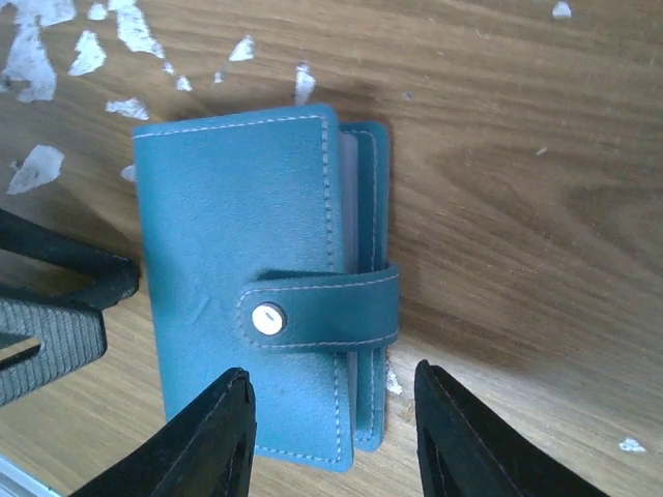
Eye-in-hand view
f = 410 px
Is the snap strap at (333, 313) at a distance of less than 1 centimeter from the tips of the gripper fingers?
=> No.
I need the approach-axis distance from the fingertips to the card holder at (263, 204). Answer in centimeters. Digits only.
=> 3
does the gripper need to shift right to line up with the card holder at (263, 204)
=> No.
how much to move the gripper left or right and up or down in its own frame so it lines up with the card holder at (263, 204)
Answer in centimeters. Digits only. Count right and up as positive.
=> [-2, 3]
